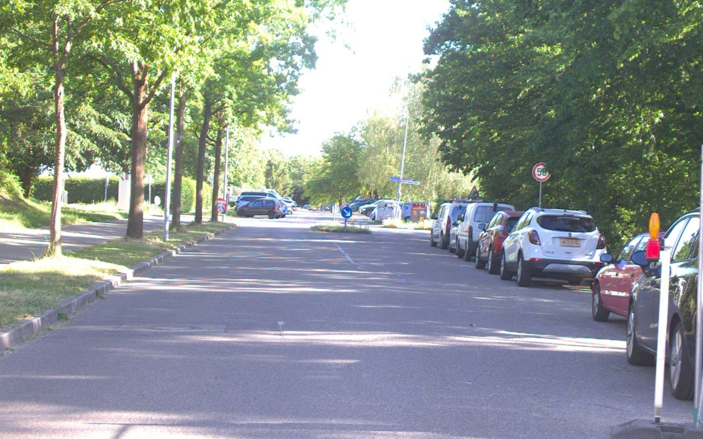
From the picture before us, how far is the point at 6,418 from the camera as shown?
10.1 m

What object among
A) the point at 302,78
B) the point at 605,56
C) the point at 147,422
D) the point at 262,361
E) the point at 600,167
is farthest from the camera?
the point at 302,78

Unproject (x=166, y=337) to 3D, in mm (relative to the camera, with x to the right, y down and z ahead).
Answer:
(-2047, 1301, 15943)

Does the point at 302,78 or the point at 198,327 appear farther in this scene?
the point at 302,78

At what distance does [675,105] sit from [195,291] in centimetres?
1513

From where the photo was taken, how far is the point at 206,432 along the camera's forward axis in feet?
31.2

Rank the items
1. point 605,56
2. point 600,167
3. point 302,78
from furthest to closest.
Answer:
1. point 302,78
2. point 600,167
3. point 605,56

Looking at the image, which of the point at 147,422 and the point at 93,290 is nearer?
the point at 147,422

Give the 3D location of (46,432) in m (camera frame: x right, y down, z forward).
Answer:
(-2.00, 1.39, 9.48)

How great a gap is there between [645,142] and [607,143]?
1737mm

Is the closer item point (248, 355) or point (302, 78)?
point (248, 355)

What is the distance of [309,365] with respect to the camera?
532 inches

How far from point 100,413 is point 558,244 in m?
19.8

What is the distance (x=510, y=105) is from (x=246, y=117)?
27.6m

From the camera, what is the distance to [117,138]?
6019 centimetres

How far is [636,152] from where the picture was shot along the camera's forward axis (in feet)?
107

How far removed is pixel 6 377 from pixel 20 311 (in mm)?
4360

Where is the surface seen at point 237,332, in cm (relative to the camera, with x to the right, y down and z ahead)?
(-132, 130, 1666)

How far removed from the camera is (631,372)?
46.6 feet

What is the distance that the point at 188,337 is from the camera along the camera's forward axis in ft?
52.6

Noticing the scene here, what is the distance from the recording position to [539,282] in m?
29.6

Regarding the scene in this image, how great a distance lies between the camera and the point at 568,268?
29.0 metres

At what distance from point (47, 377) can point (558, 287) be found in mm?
18351
